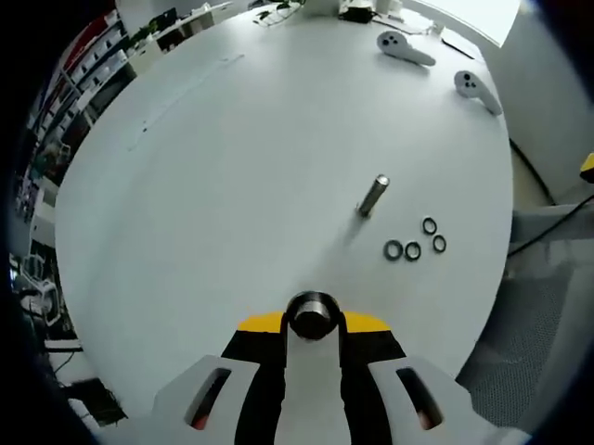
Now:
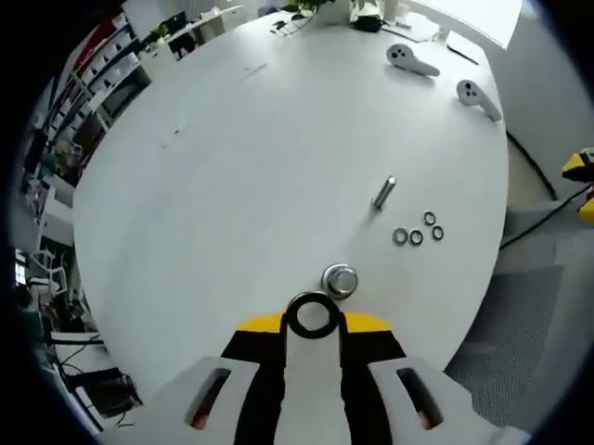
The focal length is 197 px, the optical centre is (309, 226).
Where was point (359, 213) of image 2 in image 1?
[341, 221]
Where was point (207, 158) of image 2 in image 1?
[174, 159]
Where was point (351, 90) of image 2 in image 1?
[337, 79]
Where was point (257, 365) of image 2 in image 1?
on the gripper
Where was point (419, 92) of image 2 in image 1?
[413, 82]
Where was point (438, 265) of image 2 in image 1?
[438, 282]
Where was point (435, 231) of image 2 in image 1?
[436, 242]
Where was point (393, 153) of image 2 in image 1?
[385, 148]
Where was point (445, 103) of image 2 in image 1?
[442, 94]
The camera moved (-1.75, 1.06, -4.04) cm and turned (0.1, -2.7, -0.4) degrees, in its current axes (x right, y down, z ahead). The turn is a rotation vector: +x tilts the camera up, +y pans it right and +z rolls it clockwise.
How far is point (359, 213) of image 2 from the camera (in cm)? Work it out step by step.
Match in image 1: (341, 221)
Lens distortion: small
Without the rotation = (341, 221) rotated by (-0.1, 2.7, 0.4) degrees = (351, 222)
Disparity in y = 222 - 213 = 9 px, too small to triangulate
Depth ≈ 22.2 cm
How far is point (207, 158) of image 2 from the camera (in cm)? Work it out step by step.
Match in image 1: (174, 159)
Lens distortion: too large to triangulate
Depth ≈ 26.7 cm
